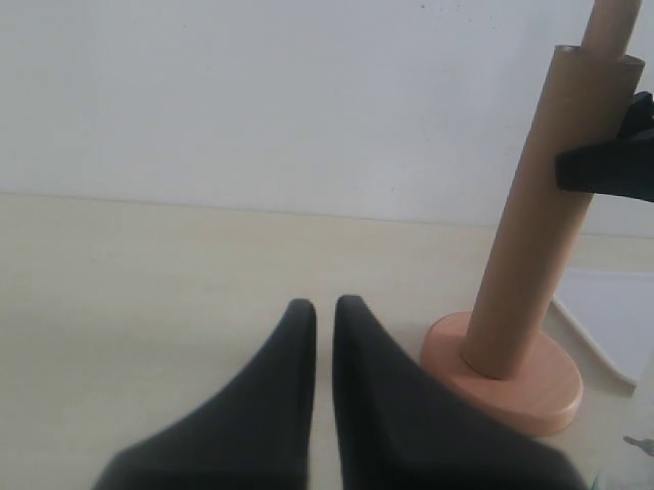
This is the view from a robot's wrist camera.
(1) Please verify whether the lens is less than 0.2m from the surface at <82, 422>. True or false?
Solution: false
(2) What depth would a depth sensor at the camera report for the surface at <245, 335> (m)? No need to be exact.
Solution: Looks like 0.46m.
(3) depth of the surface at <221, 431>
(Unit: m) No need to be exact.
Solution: Looks like 0.06m.
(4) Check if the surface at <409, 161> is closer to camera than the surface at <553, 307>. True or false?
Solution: false
